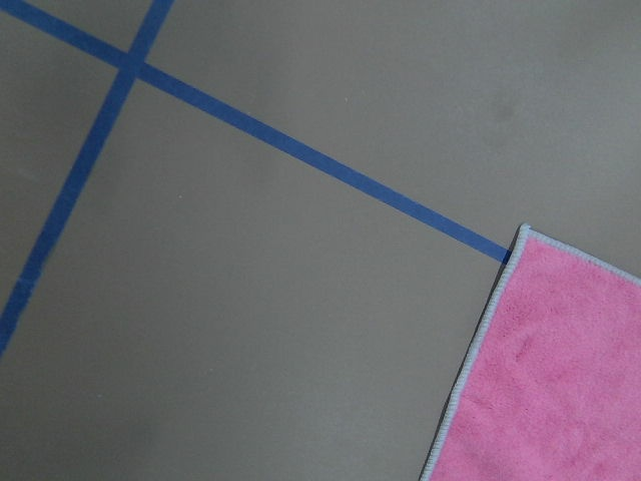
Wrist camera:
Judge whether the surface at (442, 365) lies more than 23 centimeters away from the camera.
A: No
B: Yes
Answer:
B
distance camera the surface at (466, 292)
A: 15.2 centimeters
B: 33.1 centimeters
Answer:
B
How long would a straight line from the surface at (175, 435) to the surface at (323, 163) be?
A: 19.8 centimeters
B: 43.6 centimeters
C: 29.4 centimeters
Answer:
A
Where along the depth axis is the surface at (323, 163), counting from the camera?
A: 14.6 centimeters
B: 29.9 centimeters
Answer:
B
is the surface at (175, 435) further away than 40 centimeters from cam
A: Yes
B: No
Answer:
B
